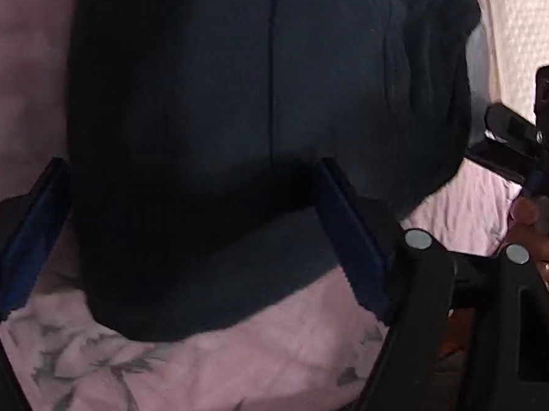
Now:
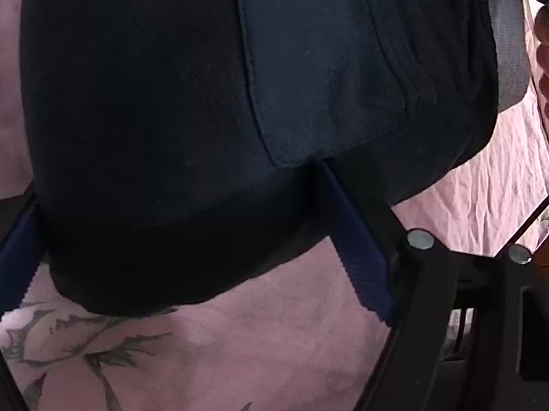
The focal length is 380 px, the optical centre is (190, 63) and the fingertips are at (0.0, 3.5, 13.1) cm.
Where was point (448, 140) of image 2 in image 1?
[423, 172]
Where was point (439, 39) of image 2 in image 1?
[431, 84]
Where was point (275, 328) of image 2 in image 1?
[269, 331]
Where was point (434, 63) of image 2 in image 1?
[423, 106]
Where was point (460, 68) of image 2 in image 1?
[442, 111]
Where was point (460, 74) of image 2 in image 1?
[441, 116]
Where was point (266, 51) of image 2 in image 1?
[289, 91]
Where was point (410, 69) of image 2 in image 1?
[403, 109]
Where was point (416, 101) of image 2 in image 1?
[404, 142]
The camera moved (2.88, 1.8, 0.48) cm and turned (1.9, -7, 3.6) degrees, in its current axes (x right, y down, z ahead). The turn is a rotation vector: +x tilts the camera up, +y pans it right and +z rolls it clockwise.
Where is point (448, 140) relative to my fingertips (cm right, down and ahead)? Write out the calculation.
Same point in image 1: (423, 172)
Lens distortion: too large to triangulate
Estimated depth ≈ 14.4 cm
Right of the camera ≈ 12.0 cm
Down from the camera ≈ 3.6 cm
Offset = (right, down, depth) - fingertips = (12.0, 3.6, 14.4) - (0.0, 3.5, 13.1) = (12.0, 0.1, 1.3) cm
Between the fingers? no
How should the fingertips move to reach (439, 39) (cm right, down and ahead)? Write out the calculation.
Same point in image 1: (431, 84)
Lens distortion: noticeable, but triangulation still works here
Without the rotation = (431, 84) rotated by (-1.9, 7, -3.6) degrees = (504, 81)
Parallax in x = 504 - 439 = 65 px
Pixels from centre = 504 - 190 = 314 px
Depth = (focal length × move right - pixels from centre × move ahead) / parallax = (380 × 2.88 - 314 × 0.48) / 65 = (1094.4 - 150.72) / 65 = 943.68 / 65 = 14.5 cm
Right of the camera ≈ 11.3 cm
Down from the camera ≈ -1.1 cm
Offset = (right, down, depth) - fingertips = (11.3, -1.1, 14.5) - (0.0, 3.5, 13.1) = (11.3, -4.6, 1.4) cm
Between the fingers? no
